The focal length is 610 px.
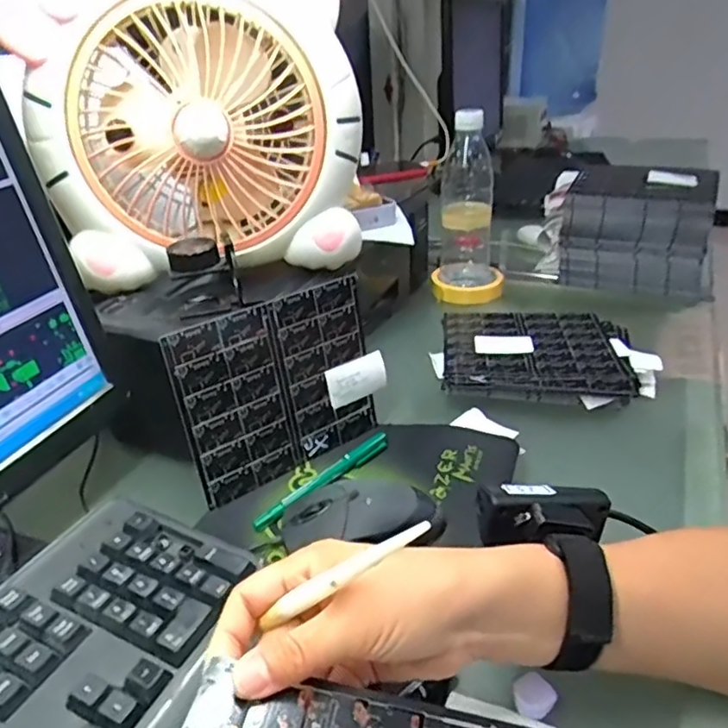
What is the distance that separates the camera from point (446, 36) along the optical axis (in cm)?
99.1

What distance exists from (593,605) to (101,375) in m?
0.36

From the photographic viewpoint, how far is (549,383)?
21.94 inches

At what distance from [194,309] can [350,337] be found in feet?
0.42

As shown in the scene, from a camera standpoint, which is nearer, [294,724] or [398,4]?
[294,724]

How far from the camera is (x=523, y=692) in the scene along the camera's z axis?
0.32 metres

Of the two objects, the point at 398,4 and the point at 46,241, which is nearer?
the point at 46,241

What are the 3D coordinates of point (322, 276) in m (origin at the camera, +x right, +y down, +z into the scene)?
(-0.039, -0.082, 0.564)

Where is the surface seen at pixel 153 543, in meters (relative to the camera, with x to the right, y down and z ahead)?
(-0.136, 0.117, 0.393)

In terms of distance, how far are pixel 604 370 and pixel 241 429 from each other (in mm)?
335

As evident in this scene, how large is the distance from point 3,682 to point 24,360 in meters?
0.19

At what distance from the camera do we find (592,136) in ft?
6.13

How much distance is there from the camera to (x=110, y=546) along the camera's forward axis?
0.38m

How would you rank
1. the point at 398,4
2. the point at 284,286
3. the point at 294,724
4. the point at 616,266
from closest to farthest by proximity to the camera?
the point at 294,724
the point at 284,286
the point at 616,266
the point at 398,4

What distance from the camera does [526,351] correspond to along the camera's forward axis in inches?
23.85

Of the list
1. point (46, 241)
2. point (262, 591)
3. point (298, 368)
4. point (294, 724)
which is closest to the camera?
point (294, 724)

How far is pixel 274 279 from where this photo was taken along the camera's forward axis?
1.849 ft

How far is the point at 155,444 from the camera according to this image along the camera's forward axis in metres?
0.53

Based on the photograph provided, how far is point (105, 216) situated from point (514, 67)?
1660mm

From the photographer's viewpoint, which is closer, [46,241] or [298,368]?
[46,241]

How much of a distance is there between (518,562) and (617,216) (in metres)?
0.56

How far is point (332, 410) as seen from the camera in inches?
20.24

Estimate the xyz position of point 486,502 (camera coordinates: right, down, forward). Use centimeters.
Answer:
(7.0, 7.9, 34.3)
